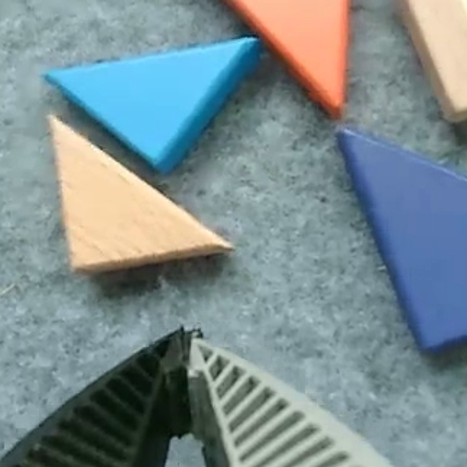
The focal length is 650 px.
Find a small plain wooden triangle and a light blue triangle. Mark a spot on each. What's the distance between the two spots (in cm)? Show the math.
Small plain wooden triangle: pixel (123, 224), depth ≈ 13.5 cm
Light blue triangle: pixel (155, 101), depth ≈ 13.7 cm
Difference across the image ≈ 2.7 cm
Depth difference = 13.7 - 13.5 = 0.2 cm
Straight-line distance = √(difference across the image² + depth difference²) = √(2.7² + 0.2²) = 2.7 cm
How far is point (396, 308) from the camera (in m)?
0.135
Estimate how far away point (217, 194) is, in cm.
14.3
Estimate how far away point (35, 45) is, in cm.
15.2
